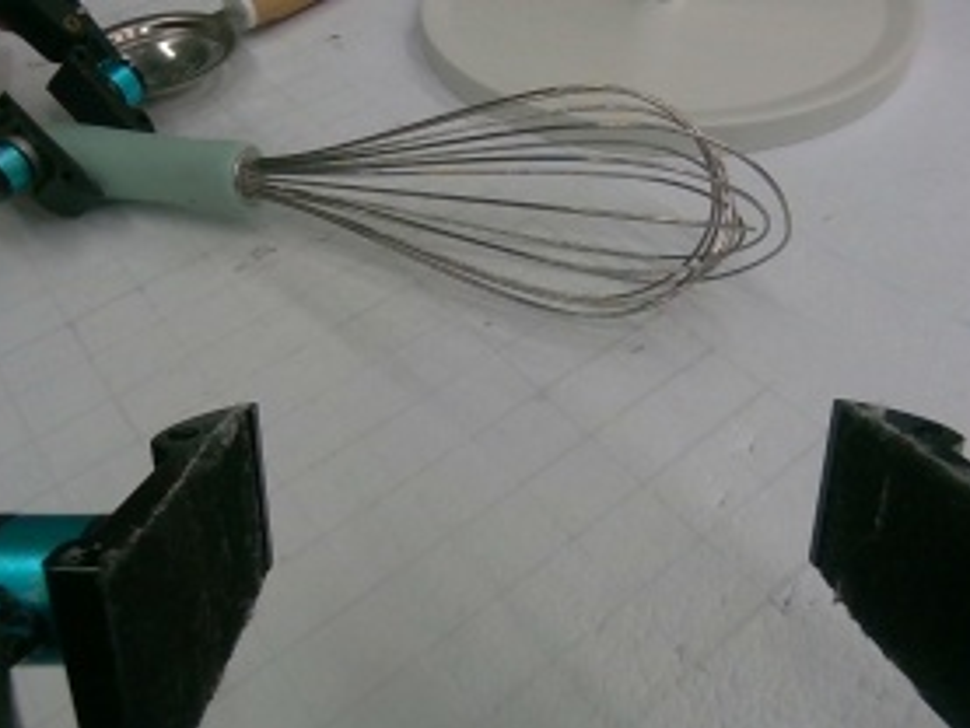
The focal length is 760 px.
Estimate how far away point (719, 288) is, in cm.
23.0
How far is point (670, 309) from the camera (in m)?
0.226
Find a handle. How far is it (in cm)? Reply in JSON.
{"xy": [145, 166], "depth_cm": 25.5}
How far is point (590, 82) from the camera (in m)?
0.286
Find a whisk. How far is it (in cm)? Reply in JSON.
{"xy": [558, 190], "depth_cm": 26.3}
